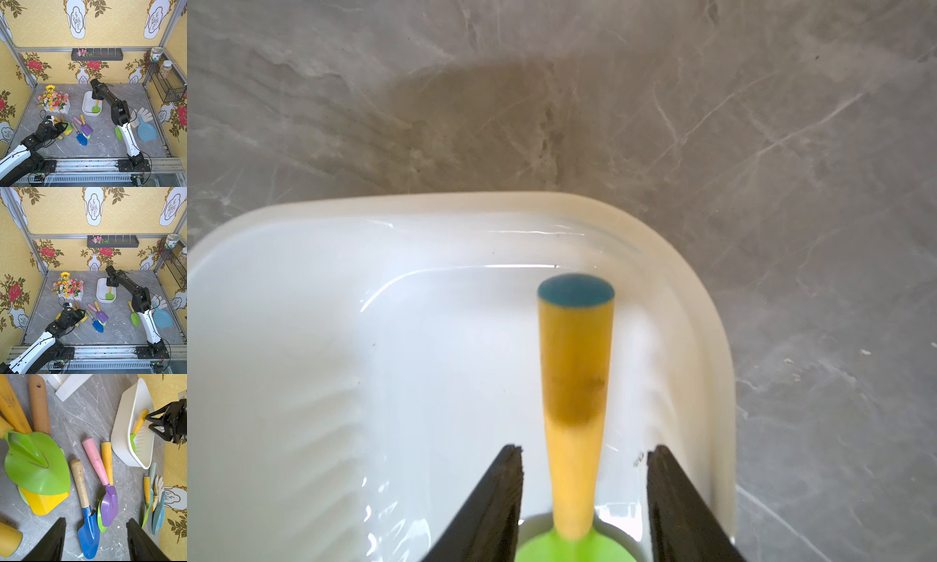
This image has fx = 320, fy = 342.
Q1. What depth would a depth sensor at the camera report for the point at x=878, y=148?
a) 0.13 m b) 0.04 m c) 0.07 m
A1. a

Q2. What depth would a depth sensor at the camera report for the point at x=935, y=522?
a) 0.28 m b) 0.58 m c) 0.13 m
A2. c

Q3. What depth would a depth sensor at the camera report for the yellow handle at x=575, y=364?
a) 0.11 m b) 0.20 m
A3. a

